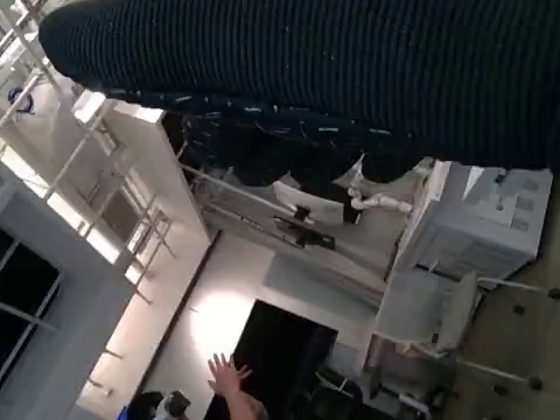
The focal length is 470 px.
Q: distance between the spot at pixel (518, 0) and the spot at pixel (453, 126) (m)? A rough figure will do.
0.02 m
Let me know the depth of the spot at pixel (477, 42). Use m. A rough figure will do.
0.07 m
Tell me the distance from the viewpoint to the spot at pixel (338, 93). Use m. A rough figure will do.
0.08 m
